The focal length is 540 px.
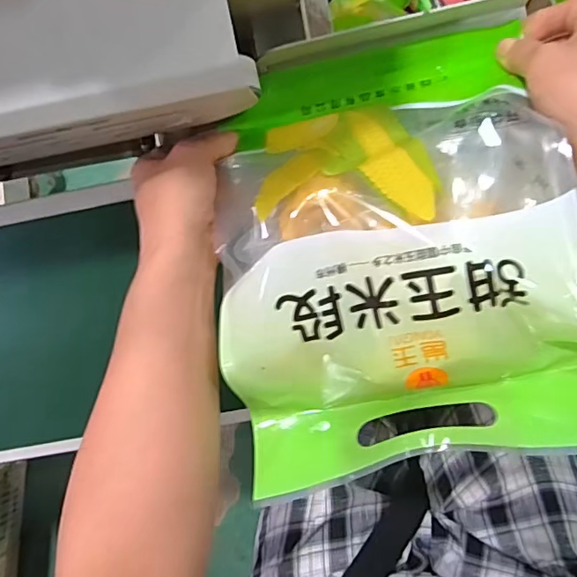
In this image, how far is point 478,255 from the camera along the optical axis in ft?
0.901

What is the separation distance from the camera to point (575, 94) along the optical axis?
0.291 metres

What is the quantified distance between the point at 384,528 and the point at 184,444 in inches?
9.32

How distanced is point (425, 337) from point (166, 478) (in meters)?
0.165

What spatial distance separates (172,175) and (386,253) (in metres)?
0.143

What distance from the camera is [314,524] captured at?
457mm

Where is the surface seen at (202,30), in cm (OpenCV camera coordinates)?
(-4.1, -12.5, 27.1)

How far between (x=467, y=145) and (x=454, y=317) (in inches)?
3.95

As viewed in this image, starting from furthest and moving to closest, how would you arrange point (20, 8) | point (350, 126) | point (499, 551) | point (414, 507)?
1. point (414, 507)
2. point (499, 551)
3. point (350, 126)
4. point (20, 8)

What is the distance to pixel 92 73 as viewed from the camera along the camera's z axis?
0.923ft

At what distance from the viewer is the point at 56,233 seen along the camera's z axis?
461 mm

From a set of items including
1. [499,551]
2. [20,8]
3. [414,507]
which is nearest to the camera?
[20,8]

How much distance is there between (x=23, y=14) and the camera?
0.934 feet

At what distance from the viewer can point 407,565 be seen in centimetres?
45.5

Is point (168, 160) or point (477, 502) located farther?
point (477, 502)

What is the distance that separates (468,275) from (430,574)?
1.036 feet

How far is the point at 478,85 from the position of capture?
355mm

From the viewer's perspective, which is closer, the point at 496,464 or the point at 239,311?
the point at 239,311

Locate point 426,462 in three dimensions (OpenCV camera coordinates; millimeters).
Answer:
(136, 172, 510)

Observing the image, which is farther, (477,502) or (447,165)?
(477,502)

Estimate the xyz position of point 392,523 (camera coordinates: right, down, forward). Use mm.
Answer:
(93, 210, 462)

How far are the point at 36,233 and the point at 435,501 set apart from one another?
42.4 cm

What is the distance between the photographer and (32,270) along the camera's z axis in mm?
472
